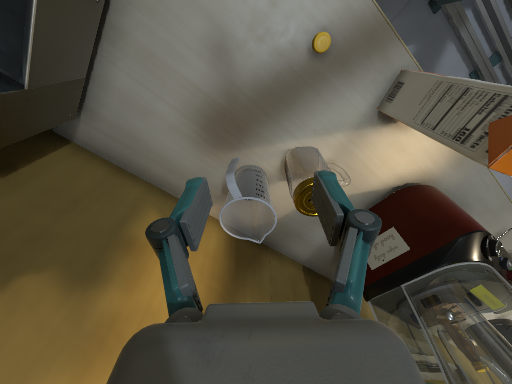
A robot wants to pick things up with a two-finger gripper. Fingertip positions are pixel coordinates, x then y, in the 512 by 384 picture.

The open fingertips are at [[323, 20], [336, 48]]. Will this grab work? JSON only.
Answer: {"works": false, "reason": "slips"}

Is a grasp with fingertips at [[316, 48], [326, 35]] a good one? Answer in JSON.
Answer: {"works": false, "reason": "too_narrow"}

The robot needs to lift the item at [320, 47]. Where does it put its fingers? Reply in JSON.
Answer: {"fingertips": [[318, 61], [323, 22]]}

